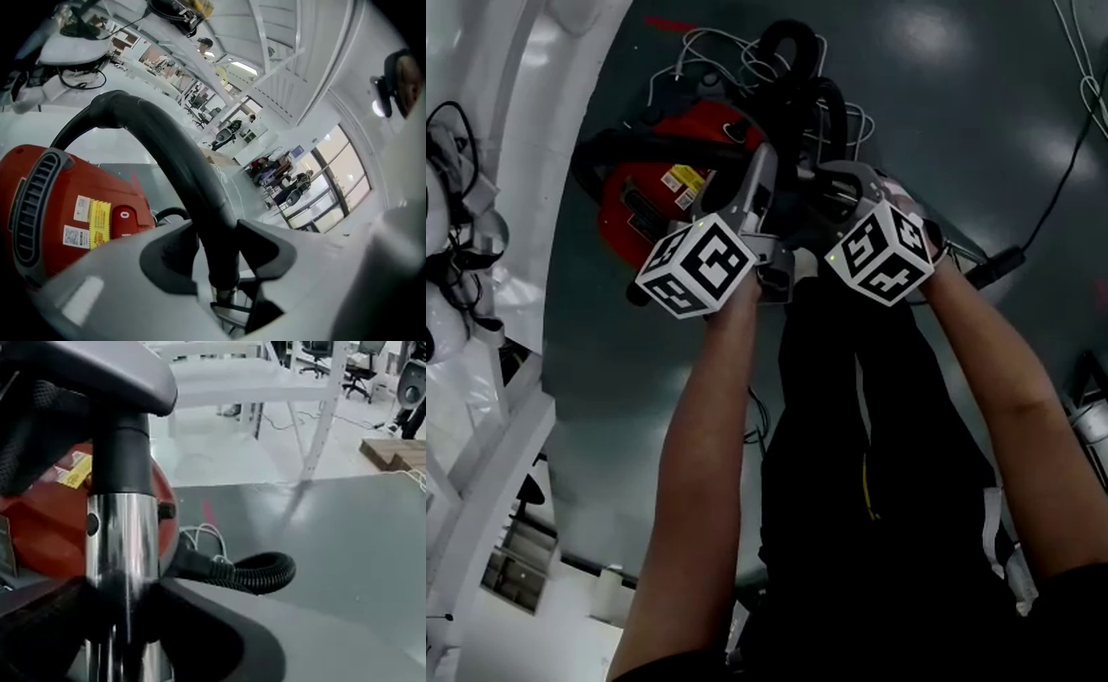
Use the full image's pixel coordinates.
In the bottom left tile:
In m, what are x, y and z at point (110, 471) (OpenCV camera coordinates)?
(-0.046, -0.018, 0.088)

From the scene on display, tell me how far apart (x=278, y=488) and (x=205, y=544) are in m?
0.409

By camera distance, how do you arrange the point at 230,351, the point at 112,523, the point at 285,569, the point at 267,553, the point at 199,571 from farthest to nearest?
the point at 230,351, the point at 267,553, the point at 285,569, the point at 199,571, the point at 112,523

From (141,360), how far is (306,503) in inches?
34.24

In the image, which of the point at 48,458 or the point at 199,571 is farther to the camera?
the point at 199,571

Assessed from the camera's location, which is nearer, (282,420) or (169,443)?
(169,443)

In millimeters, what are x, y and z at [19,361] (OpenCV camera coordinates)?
(-75, -63, 48)

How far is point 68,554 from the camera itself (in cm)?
18.1

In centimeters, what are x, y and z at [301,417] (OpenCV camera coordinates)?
(95.7, -90.4, 217.4)

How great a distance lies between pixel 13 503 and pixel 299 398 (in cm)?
85.3

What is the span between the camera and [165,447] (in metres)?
1.237

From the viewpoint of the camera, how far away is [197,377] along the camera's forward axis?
0.750 meters

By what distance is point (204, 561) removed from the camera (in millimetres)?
330

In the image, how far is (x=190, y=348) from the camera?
102.2 centimetres

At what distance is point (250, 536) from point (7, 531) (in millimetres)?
663

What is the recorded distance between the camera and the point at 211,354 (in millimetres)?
1073

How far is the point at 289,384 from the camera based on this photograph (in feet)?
2.352

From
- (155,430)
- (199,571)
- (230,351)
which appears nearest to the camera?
(199,571)

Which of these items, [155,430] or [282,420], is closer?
[155,430]

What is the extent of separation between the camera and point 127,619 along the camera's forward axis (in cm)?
8.9

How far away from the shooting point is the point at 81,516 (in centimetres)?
17.6

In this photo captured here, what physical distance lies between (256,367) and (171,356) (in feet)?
1.629

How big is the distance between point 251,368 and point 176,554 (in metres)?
0.925
